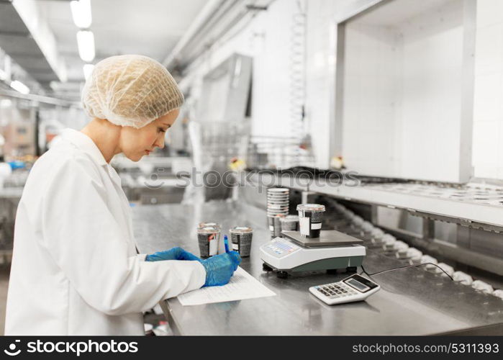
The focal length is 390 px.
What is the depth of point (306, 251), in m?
1.440
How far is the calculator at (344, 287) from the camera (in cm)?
124.1
